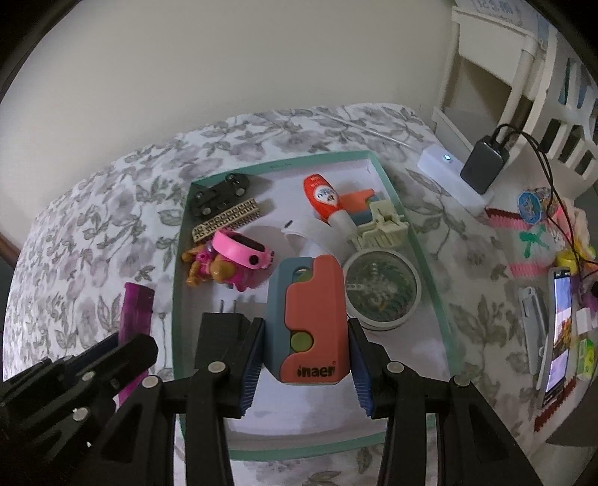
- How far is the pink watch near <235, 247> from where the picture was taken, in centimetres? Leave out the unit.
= 17.9
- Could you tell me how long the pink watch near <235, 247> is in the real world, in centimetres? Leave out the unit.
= 5.6
